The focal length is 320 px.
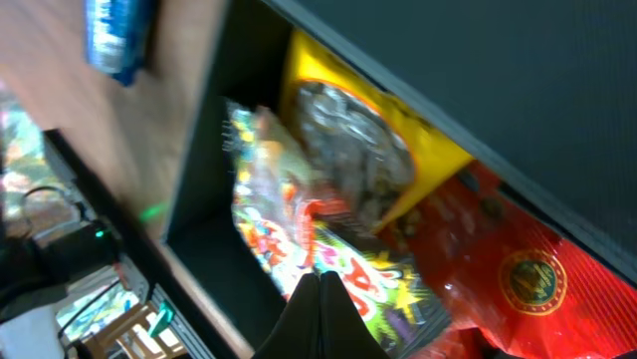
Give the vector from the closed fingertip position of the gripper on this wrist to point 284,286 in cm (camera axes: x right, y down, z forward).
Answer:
(-2.0, 3.5, 11.4)

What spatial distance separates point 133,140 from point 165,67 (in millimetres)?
122

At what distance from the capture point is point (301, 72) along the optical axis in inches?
6.63

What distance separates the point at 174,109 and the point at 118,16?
8.3 centimetres

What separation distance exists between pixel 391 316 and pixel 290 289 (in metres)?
0.089

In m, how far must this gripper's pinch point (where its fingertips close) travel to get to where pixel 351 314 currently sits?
0.027

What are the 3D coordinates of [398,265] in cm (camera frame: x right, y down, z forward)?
(3.2, 3.4, 12.4)

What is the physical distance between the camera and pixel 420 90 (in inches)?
3.78

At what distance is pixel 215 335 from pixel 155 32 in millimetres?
347

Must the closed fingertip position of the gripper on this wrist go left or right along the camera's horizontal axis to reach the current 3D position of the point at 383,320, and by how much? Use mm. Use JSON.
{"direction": "right", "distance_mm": 28}

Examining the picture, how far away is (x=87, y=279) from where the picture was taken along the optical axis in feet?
1.358

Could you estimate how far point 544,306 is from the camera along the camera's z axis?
140mm

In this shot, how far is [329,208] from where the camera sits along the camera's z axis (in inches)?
5.86

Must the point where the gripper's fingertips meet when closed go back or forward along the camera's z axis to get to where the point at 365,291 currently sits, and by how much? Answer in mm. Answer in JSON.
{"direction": "forward", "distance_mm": 39}

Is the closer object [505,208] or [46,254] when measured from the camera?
[505,208]

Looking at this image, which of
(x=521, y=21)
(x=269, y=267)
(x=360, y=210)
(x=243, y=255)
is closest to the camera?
(x=521, y=21)

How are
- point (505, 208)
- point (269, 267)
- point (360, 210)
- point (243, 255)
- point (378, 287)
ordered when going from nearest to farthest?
point (378, 287), point (505, 208), point (360, 210), point (269, 267), point (243, 255)

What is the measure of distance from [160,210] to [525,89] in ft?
1.275

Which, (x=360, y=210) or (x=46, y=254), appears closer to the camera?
(x=360, y=210)

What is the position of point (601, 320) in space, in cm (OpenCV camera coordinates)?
(11.3, 5.6, 12.6)

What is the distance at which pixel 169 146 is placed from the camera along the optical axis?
326 mm

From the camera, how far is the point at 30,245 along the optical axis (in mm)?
379

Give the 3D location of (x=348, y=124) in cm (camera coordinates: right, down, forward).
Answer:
(1.7, -2.7, 16.5)

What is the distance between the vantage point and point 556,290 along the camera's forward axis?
0.451 feet

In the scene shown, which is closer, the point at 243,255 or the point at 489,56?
the point at 489,56

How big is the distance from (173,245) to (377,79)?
0.624ft

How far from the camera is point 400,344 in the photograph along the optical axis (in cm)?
12.7
